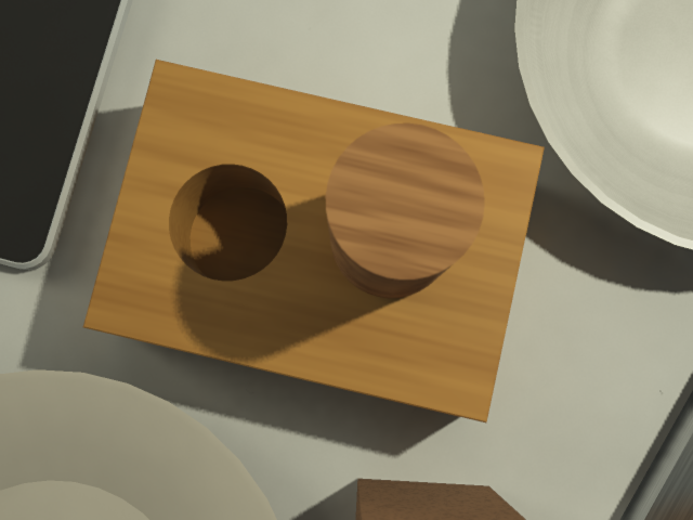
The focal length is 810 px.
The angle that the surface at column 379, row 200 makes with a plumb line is 90°.
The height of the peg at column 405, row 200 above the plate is 6.4 cm.
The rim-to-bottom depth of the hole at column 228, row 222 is 3.7 cm.
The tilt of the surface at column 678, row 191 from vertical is 58°.
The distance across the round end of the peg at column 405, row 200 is 4.1 cm.
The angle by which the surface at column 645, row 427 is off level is 0°.
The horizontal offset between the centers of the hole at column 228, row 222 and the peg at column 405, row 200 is 5.5 cm.
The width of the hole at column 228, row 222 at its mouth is 4.0 cm.
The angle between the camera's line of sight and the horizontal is 83°.
